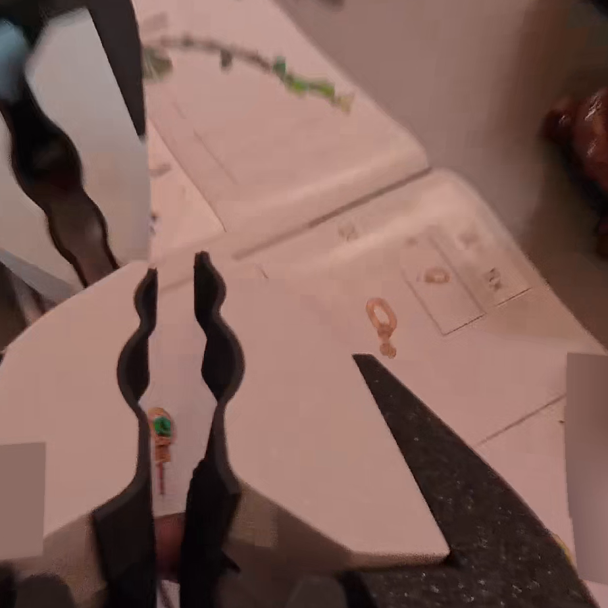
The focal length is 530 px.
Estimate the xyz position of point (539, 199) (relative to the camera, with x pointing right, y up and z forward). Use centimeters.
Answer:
(8.9, 4.3, 24.3)

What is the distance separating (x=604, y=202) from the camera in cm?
24.6

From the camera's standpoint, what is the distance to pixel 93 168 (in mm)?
166

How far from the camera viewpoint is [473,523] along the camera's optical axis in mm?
74

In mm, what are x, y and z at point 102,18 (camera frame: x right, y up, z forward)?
(-65, 91, 159)

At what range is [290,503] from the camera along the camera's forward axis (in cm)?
7.0

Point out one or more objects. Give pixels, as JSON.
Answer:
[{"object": "green stone", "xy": [161, 428]}]

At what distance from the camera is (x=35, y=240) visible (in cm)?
16.3

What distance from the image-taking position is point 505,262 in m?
0.23

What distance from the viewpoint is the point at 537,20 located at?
298 millimetres

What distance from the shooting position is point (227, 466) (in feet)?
0.24
